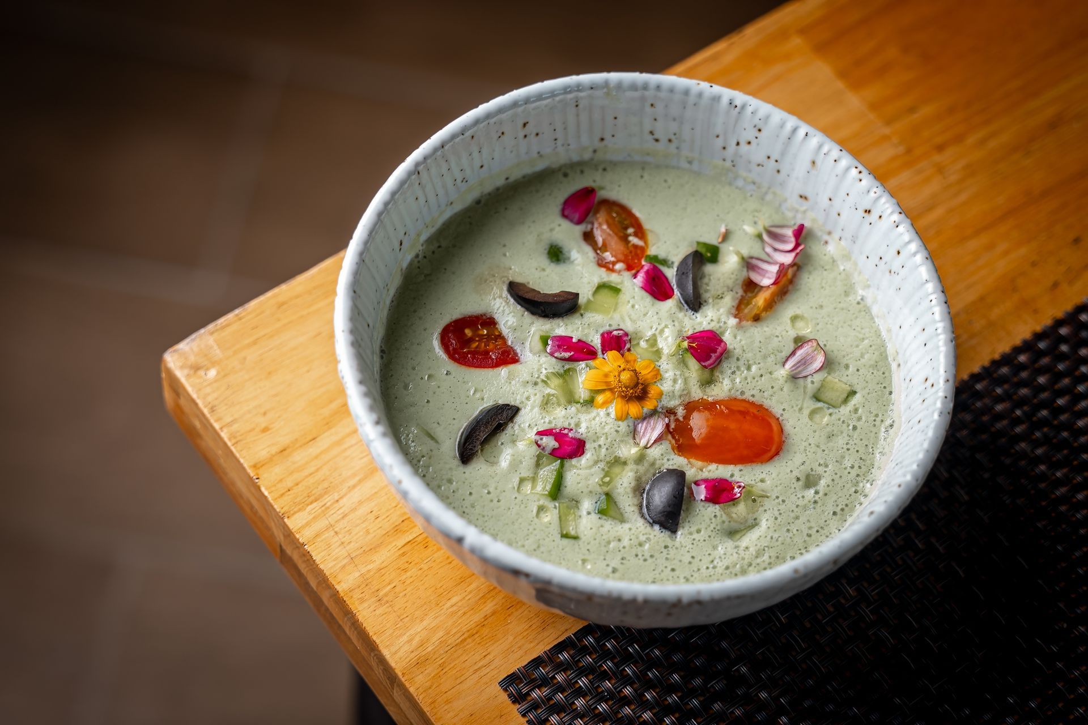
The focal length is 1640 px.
i need the depth for the halved cherry tomato at [725, 431]
Report lengths in cm. 42.2 cm
Is it more than 20 cm from the camera to the black olive slice at [543, 300]? yes
I'd like the distance from the camera to the white ceramic bowl. Report lengths in cm. 45.7 cm
how far is it the halved cherry tomato at [725, 431] to the black olive slice at [543, 300]
Report lengths in cm. 5.9 cm
How far is it from the edible flower garnish at [624, 384] over to the white ceramic bowl at [674, 143]? Report lengths in cm. 7.8 cm
What's the depth of the edible flower garnish at [624, 384] in this frame? Report lengths in cm. 42.0 cm
Not the pixel distance, the real one: how far is the point at [892, 379] from the point at [547, 261]? Report lengths in cm. 9.8 cm
